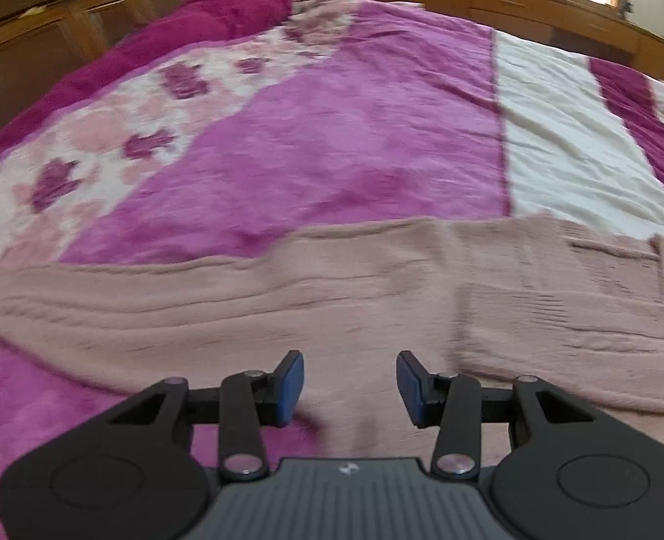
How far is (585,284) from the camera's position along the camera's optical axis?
0.252 m

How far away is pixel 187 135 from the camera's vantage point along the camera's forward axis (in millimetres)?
487

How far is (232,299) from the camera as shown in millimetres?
252

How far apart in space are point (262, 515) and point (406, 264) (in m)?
0.246

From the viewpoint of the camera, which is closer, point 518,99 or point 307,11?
point 518,99

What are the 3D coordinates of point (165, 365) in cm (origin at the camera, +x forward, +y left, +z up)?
(21.0, 10.7, -6.1)

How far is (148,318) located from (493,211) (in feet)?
1.059

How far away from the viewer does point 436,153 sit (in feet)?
1.385

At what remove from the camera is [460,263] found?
0.278 m

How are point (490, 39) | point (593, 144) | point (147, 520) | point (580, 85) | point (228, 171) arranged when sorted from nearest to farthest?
point (147, 520) < point (228, 171) < point (593, 144) < point (580, 85) < point (490, 39)

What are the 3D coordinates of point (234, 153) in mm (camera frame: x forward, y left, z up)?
(425, 122, 144)

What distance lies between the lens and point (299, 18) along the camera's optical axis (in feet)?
3.303

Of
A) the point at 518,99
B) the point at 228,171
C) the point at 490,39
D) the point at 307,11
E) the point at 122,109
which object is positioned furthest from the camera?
the point at 307,11

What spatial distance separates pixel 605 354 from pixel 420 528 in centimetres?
24.8

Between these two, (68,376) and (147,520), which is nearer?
(147,520)

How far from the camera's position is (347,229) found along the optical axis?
0.984ft

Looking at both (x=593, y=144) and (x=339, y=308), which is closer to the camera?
(x=339, y=308)

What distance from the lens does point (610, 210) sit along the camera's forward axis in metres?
0.325

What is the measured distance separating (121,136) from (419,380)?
56.1cm

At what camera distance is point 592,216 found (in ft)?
1.032

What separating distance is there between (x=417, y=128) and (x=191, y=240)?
13.44 inches

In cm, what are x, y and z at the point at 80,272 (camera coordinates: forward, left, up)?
(27.7, 23.2, -0.3)

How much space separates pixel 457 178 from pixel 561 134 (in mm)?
260
